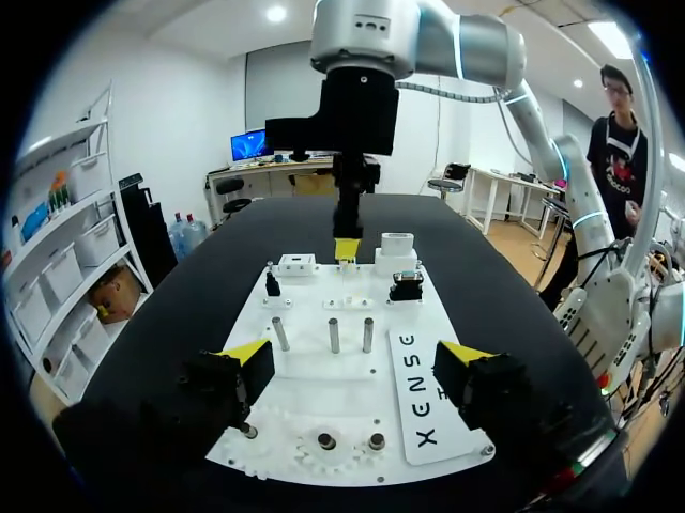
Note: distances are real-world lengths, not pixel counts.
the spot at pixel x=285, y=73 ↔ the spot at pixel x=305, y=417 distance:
366.9 cm
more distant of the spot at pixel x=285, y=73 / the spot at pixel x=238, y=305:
The spot at pixel x=285, y=73
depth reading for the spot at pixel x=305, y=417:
14.4 cm
